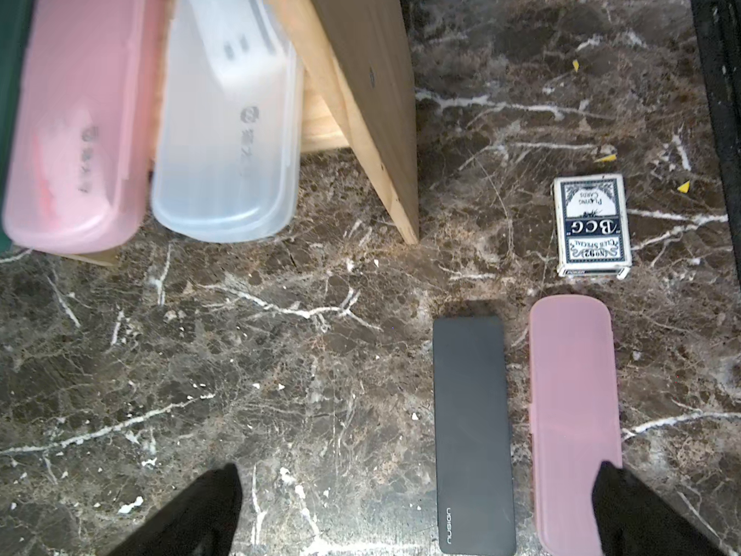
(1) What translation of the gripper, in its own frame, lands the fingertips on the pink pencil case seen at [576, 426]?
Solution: 0.150 m right; 0.183 m down; 0.185 m forward
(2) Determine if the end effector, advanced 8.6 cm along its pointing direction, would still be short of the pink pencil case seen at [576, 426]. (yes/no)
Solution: yes
